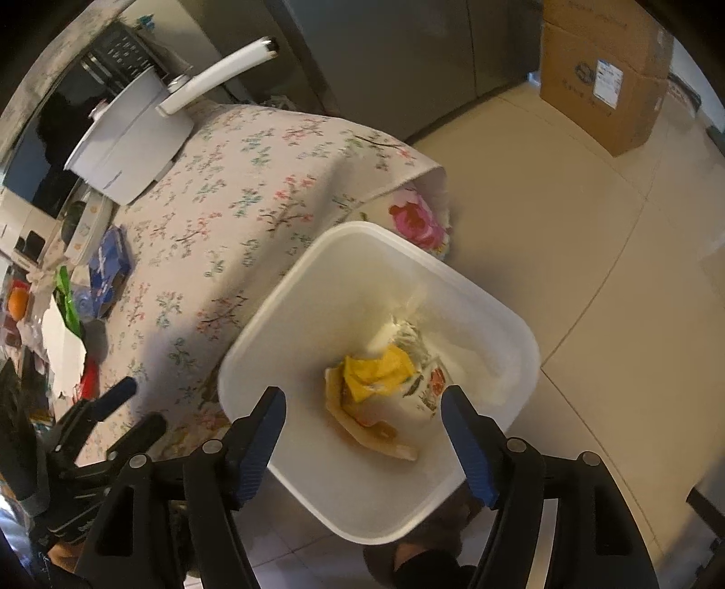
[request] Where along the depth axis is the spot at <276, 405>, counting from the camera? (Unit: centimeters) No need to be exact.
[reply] 10 cm
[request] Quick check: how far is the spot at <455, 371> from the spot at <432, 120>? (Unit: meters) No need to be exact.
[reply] 0.59 m
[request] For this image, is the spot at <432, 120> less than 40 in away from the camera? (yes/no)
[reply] Yes
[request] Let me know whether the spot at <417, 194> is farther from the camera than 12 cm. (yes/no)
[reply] Yes
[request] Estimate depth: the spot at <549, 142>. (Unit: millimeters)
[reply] 503 mm
